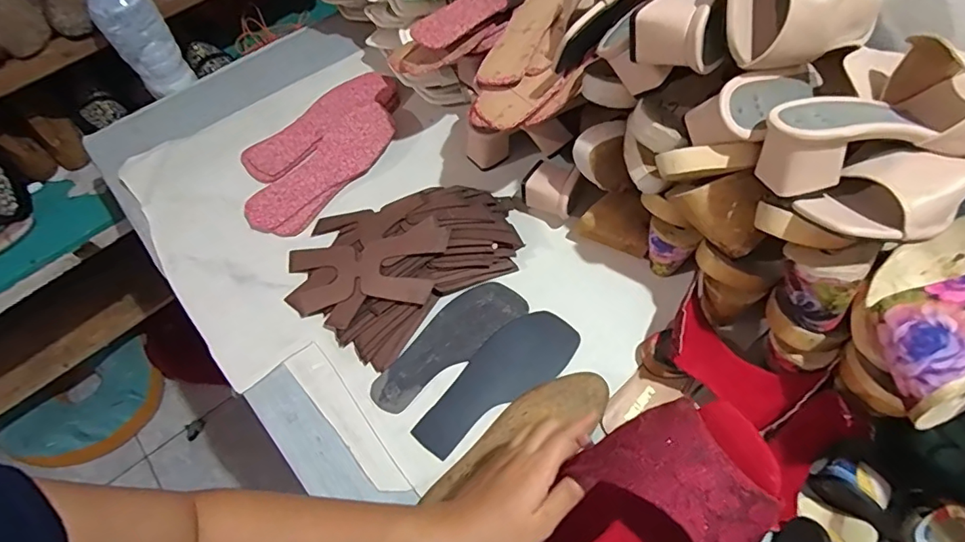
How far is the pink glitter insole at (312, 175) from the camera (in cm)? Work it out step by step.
Edges: (256, 229), (391, 114)
Physical span ≈ 24.3 cm
Span in the image = sqrt((391 - 256)^2 + (229 - 114)^2) = 177 px
Focal length ≈ 510 px
Distance from the camera = focal length * physical span / span in the image = 510 * 24.3 / 177 = 70.0 cm
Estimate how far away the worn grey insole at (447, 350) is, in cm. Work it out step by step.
Edges: (372, 401), (511, 288)
Physical span ≈ 20.6 cm
Span in the image = sqrt((511 - 372)^2 + (401 - 288)^2) = 179 px
Distance from the camera = focal length * physical span / span in the image = 510 * 20.6 / 179 = 58.7 cm
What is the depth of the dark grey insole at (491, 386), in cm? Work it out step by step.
Edges: (413, 437), (567, 323)
Physical span ≈ 21.4 cm
Span in the image = sqrt((567 - 413)^2 + (437 - 323)^2) = 192 px
Distance from the camera = focal length * physical span / span in the image = 510 * 21.4 / 192 = 56.8 cm
